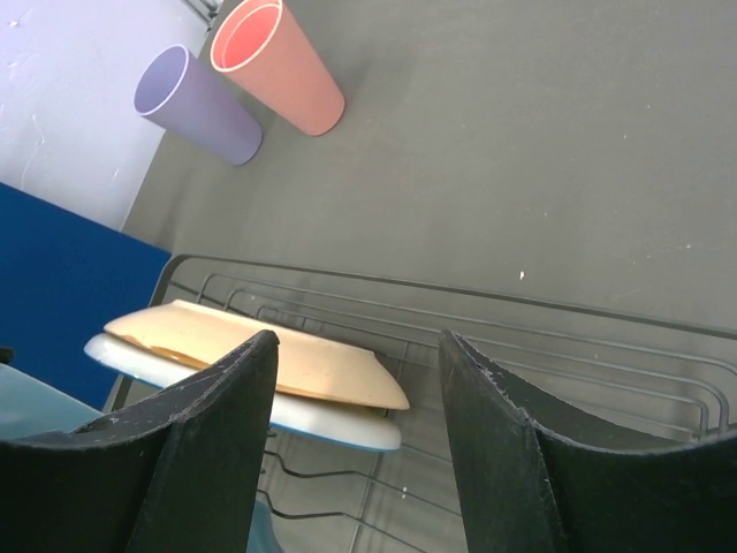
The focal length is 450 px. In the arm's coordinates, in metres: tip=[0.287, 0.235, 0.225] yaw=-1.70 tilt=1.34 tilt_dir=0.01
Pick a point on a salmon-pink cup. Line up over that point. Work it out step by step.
Salmon-pink cup: at (261, 51)
Going straight down, the gripper lands at: (510, 419)
Error right in the picture ≈ -0.141 m
Error up in the picture ≈ 0.300 m
Picture right, in the arm's axes = (cos(yaw), sin(yaw)) = (cos(-1.70), sin(-1.70)) = (-0.129, -0.992)
Picture up, in the arm's axes = (-sin(yaw), cos(yaw)) = (0.992, -0.129)
Move = error right × picture right + error up × picture up = -0.141 × (-0.129, -0.992) + 0.300 × (0.992, -0.129) = (0.316, 0.101) m
Target = tip + move = (0.287, 0.235) + (0.316, 0.101) = (0.603, 0.336) m
Length of the move = √(0.316² + 0.101²) = 0.332 m
Lined up before moving (within 0.02 m)? 0.332 ≥ 0.02, so no
